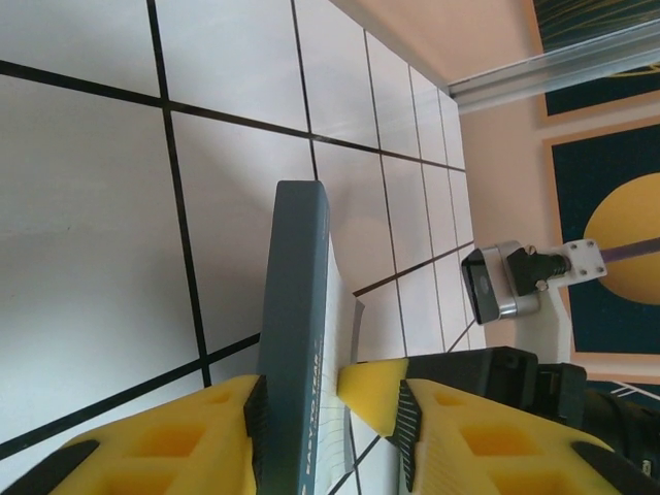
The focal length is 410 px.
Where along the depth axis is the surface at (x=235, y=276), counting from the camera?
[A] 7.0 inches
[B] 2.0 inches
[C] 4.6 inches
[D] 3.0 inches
[A]
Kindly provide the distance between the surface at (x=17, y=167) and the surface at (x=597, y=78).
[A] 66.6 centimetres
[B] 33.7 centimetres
[A]
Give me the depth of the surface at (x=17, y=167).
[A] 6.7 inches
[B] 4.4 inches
[B]
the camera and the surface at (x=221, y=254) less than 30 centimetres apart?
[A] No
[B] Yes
[B]
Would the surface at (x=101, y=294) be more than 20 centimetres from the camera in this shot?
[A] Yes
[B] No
[B]
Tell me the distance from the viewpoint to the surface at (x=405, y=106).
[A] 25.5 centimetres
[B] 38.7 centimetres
[B]
